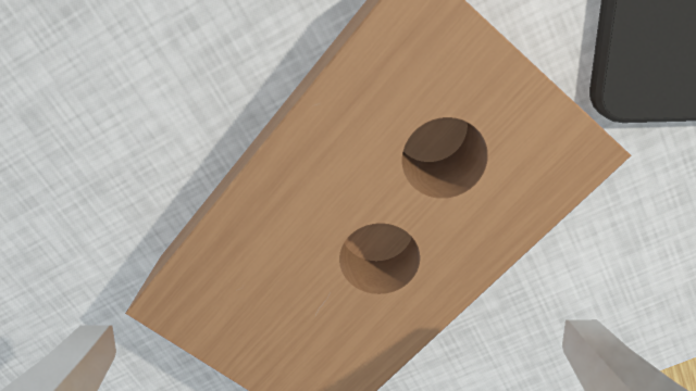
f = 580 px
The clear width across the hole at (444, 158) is 0.024m.
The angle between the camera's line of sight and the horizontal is 67°.
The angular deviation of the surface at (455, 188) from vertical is 0°.
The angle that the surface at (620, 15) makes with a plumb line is 89°.
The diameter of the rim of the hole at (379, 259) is 0.025m.
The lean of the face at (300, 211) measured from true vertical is 90°.
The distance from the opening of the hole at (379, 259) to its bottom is 0.021m.
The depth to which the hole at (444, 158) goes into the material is 0.031m.
